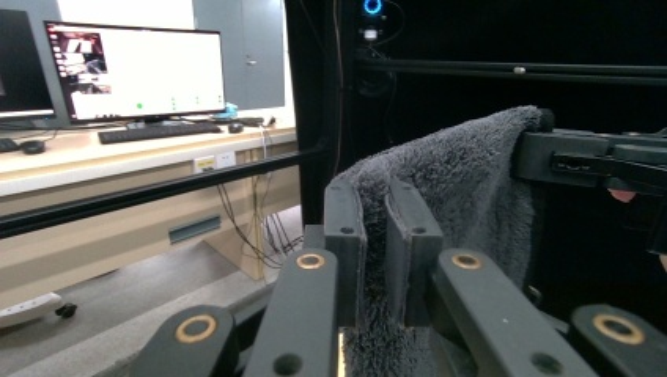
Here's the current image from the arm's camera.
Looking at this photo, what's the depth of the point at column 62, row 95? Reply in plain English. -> That's 1.26 m.
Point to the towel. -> column 463, row 189
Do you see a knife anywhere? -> No
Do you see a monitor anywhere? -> Yes
